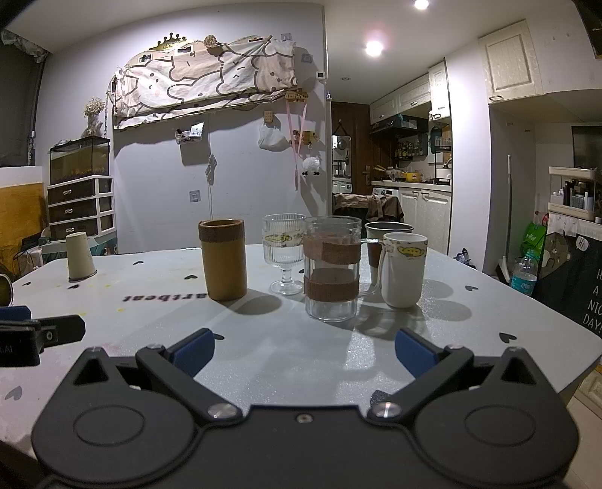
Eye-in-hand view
How far is the bamboo cup at (223, 260) away from the spot at (116, 425) (centimetres)? 36
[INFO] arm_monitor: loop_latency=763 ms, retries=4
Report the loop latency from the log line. 763 ms
distance camera the ribbed goblet at (285, 254)
Use centimetres. 41
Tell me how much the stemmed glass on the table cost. Can't tell from the photo.
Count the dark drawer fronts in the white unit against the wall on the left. There are three dark drawer fronts.
What is the depth value of the spot at (292, 245) (centimetres)? 41
Say the depth of the white mug at (403, 269). Use centimetres. 35
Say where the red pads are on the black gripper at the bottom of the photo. The pads at the tips of the gripper's jaws are blue, not red.
